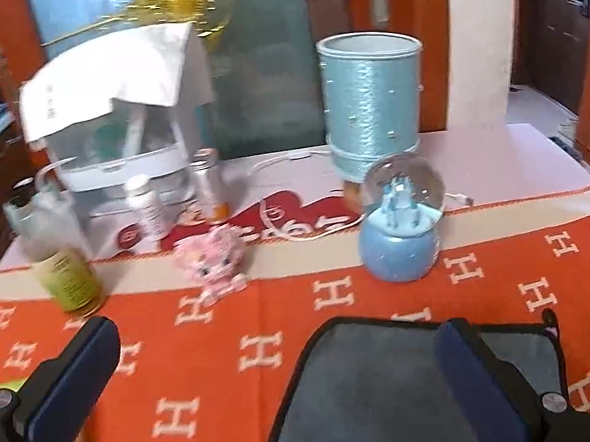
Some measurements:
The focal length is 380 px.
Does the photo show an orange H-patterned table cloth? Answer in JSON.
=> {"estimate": true}
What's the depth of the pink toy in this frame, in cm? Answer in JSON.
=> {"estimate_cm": 44.0}
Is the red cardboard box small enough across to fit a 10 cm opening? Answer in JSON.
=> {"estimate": null}
